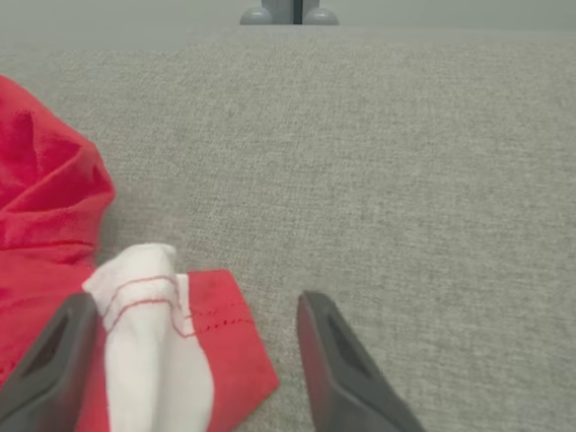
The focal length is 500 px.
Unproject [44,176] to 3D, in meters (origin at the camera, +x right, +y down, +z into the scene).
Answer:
(-0.066, -0.011, 0.128)

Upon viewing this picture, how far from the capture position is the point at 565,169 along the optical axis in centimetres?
18.8

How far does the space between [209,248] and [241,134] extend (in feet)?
0.21

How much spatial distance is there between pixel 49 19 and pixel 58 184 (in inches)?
25.05

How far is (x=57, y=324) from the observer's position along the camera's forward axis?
85mm

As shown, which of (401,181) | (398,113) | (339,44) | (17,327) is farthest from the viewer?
(339,44)

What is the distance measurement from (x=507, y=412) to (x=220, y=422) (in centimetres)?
6.6

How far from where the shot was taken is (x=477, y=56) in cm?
25.6

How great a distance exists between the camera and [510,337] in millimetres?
137

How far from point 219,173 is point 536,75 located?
0.485ft

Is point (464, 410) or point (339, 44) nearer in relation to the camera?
point (464, 410)

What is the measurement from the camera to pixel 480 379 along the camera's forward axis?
0.419 feet

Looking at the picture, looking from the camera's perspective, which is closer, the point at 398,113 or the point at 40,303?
the point at 40,303

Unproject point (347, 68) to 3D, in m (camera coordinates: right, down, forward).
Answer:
(0.026, -0.068, 0.249)

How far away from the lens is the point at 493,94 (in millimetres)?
227

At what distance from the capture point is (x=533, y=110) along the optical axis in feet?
0.72

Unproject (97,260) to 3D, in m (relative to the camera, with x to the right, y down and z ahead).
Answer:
(-0.059, 0.014, 0.149)

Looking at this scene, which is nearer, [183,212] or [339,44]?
[183,212]

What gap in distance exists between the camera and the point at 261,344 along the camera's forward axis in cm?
12.3

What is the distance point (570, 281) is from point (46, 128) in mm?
151

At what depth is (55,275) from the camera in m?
0.11

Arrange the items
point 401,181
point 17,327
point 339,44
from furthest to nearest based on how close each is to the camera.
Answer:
1. point 339,44
2. point 401,181
3. point 17,327

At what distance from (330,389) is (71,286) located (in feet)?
0.21
